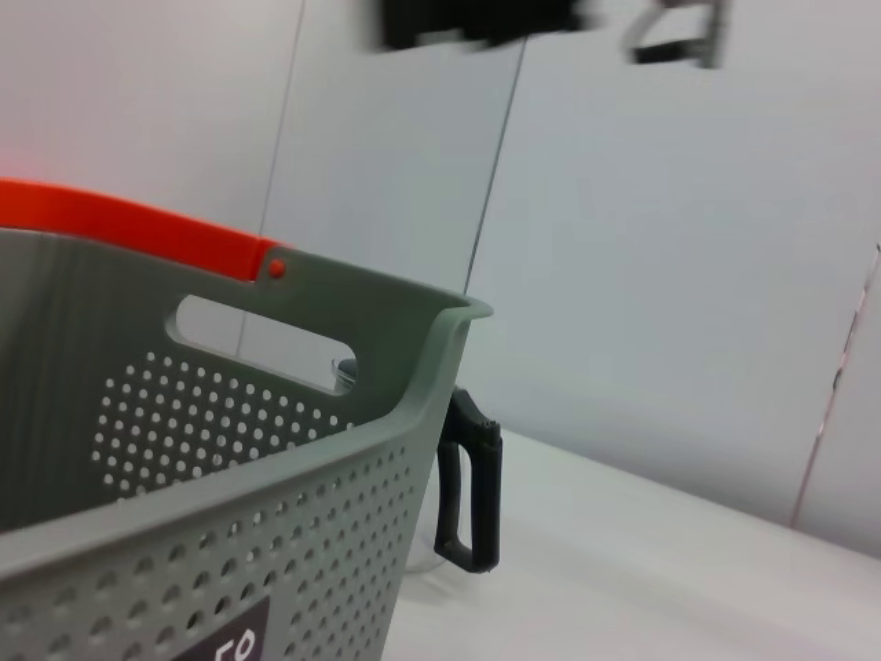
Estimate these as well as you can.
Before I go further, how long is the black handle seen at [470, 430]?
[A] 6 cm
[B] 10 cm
[B] 10 cm
